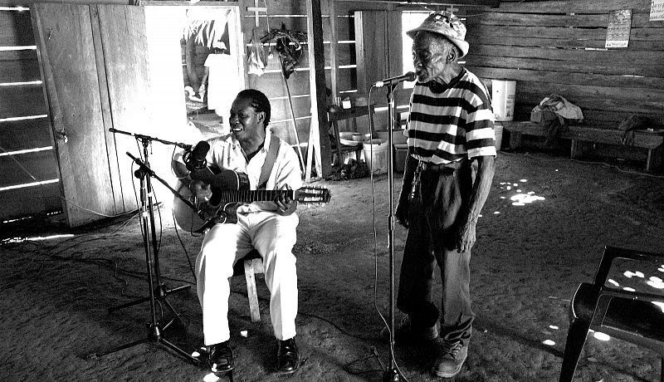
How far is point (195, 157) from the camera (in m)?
3.72
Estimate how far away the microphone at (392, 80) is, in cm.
296.1
